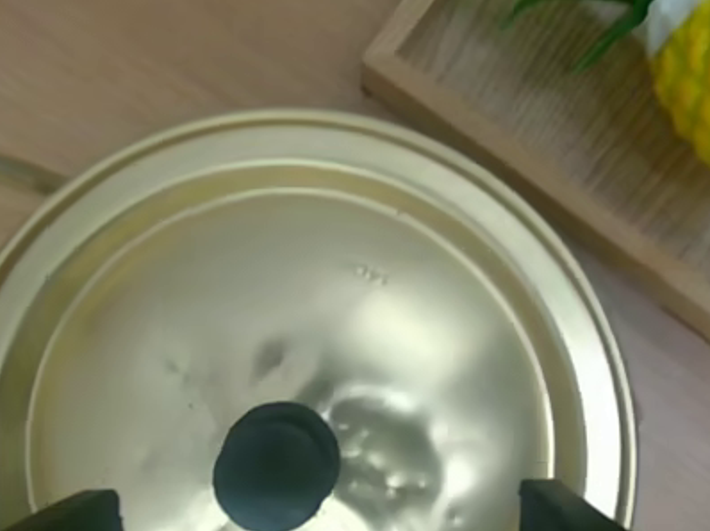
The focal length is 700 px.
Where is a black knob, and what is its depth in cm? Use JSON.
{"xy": [275, 464], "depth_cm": 14.1}
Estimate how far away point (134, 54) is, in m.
0.234
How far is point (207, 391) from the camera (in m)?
0.165
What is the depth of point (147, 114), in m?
0.234
